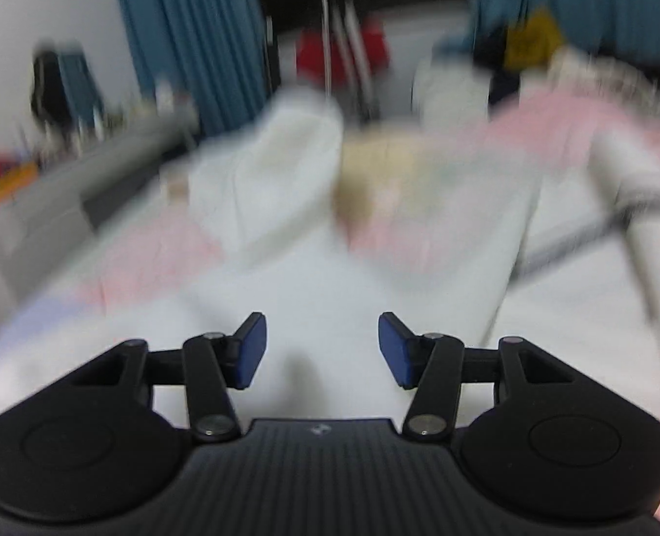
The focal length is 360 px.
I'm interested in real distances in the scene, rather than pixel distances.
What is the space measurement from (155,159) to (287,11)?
117.8 centimetres

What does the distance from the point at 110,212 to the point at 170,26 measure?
1122 millimetres

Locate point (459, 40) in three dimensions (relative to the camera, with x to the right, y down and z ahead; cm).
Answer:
(52.3, -88.8, 117.2)

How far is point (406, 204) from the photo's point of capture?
442 mm

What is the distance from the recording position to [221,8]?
1444mm

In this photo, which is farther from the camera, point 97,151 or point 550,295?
point 97,151

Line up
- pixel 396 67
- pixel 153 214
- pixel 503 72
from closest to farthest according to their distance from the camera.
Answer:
1. pixel 153 214
2. pixel 503 72
3. pixel 396 67

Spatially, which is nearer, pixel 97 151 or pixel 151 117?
pixel 97 151

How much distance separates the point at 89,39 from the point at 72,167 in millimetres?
983

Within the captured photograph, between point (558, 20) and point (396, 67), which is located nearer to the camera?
point (558, 20)

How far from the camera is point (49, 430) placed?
0.046 metres

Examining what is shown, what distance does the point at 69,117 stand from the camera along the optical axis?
55.09 inches

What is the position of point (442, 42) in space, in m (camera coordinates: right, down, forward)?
(0.465, -0.906, 1.221)

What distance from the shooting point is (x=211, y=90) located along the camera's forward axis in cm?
176.1

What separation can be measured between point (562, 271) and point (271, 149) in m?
0.350

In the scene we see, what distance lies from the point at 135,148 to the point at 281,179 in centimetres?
139.5

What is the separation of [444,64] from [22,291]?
1.795 m

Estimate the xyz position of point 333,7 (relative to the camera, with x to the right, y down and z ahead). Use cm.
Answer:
(2.0, -100.0, 114.4)

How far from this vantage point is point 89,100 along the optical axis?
4.885ft

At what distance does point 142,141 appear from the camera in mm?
1464

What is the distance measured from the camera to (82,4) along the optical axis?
129.2 centimetres

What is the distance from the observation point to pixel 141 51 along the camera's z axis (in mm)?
1708

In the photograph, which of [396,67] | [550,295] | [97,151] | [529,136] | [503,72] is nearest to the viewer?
[550,295]
